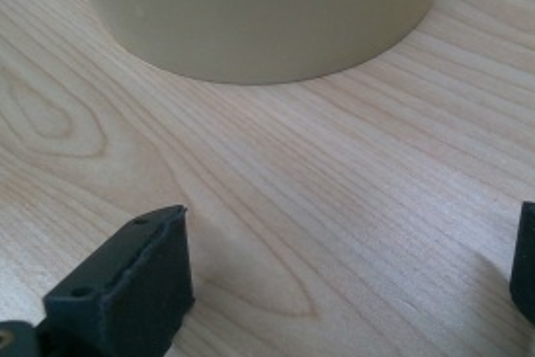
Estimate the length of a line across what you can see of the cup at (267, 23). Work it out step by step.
Real size ≈ 10.3 cm
Edges: (104, 23), (418, 23)
Size in pixels = 418 − 104 = 314 px
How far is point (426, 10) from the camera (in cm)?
14.8
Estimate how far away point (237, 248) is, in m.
0.107
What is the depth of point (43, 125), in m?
0.127
